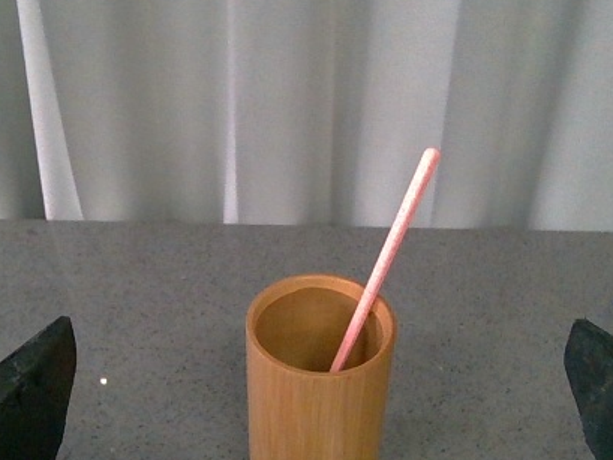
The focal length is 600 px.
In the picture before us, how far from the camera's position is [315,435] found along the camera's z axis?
324 mm

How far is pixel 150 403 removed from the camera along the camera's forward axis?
1.457 ft

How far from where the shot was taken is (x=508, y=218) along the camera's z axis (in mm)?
685

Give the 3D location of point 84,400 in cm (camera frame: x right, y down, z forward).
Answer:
(-16.7, 12.9, 44.3)

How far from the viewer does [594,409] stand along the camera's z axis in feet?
0.32

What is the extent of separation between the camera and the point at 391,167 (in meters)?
0.63

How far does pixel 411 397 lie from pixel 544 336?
0.14 meters

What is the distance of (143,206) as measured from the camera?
0.67 metres

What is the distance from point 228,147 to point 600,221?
40.7cm

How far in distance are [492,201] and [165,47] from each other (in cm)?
38.4

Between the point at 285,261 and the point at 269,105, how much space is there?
0.511ft

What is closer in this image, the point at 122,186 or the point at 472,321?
the point at 472,321

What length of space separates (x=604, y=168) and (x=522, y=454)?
1.115 feet

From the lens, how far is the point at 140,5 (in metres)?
0.55

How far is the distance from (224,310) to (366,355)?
20.8 centimetres

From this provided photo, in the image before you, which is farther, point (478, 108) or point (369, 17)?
point (478, 108)

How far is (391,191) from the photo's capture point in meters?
0.64

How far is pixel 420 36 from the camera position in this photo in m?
0.54

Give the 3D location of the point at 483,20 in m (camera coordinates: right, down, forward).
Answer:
(0.158, -0.188, 0.538)

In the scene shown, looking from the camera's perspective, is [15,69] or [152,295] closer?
[152,295]

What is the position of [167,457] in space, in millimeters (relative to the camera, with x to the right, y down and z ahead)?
(-95, 155, 406)
